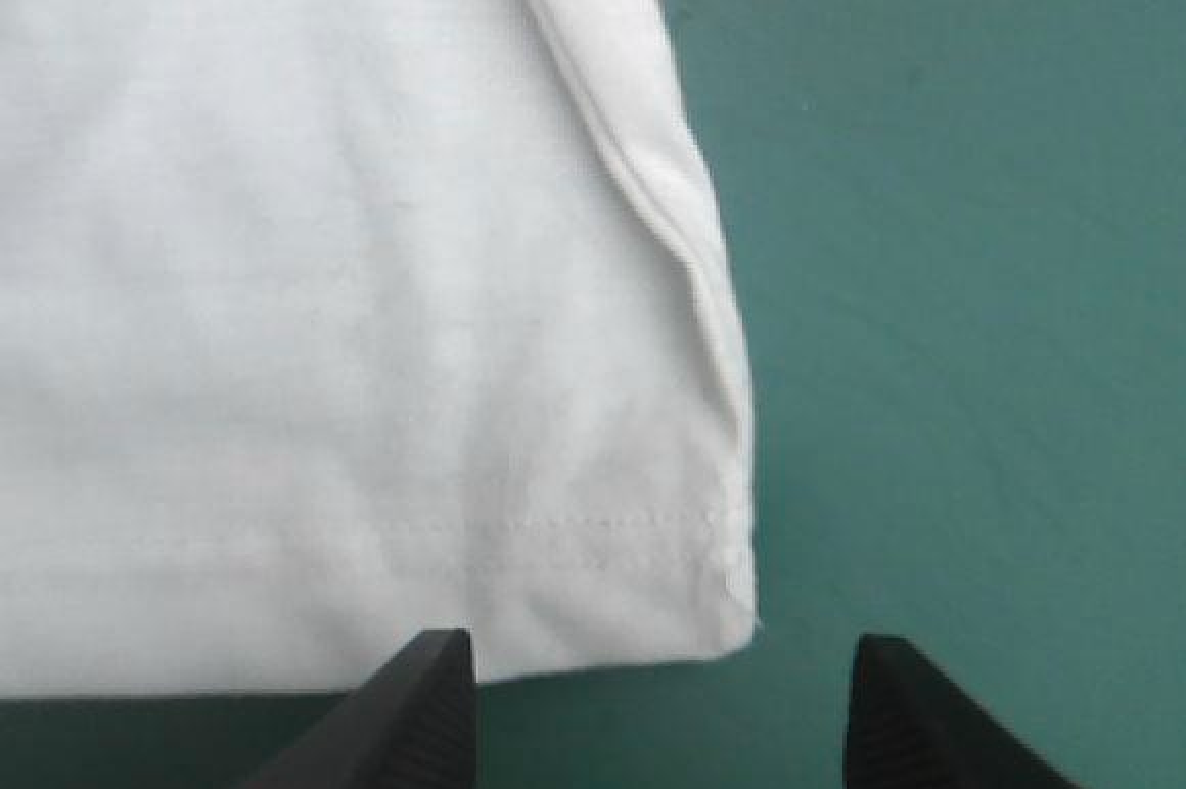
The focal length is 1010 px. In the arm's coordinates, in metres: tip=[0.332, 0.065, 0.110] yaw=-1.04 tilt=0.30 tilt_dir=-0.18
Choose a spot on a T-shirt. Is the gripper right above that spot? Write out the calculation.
T-shirt: at (309, 344)
Going straight down, the gripper lands at: (625, 634)
Error right in the picture: about -0.042 m
Error up in the picture: about 0.042 m
Picture right, in the arm's axes = (cos(yaw), sin(yaw)) = (cos(-1.04), sin(-1.04)) = (0.506, -0.862)
Picture up, in the arm's axes = (-sin(yaw), cos(yaw)) = (0.862, 0.506)
Move = error right * picture right + error up * picture up = -0.042 * (0.506, -0.862) + 0.042 * (0.862, 0.506) = (0.015, 0.057) m
Goal = tip + move = (0.332, 0.065) + (0.015, 0.057) = (0.347, 0.122) m
Distance to move = sqrt(0.015^2 + 0.057^2) = 0.059 m
Lined up (within 0.02 m)? 0.059 >= 0.02, so no
